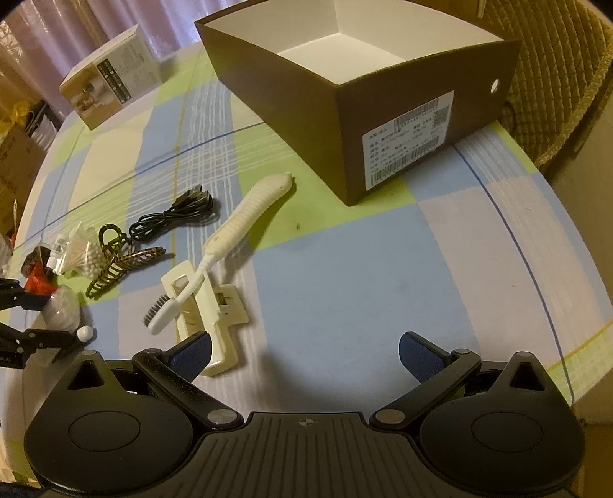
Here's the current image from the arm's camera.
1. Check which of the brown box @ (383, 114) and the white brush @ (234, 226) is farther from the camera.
The white brush
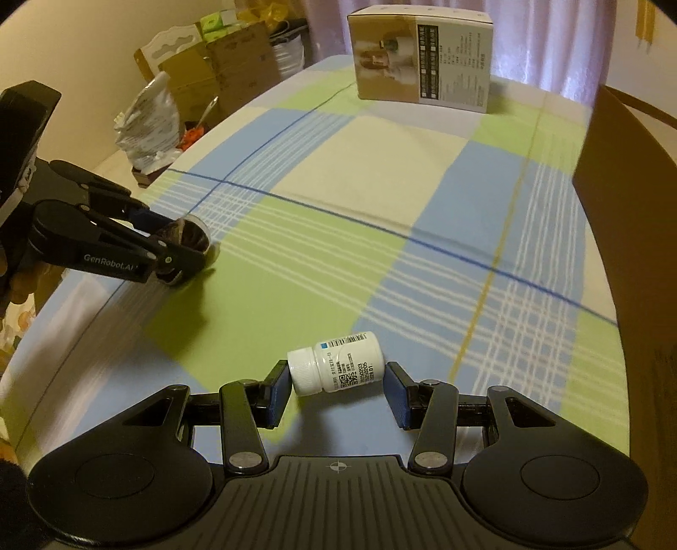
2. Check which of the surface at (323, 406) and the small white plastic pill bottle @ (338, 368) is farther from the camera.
The surface at (323, 406)
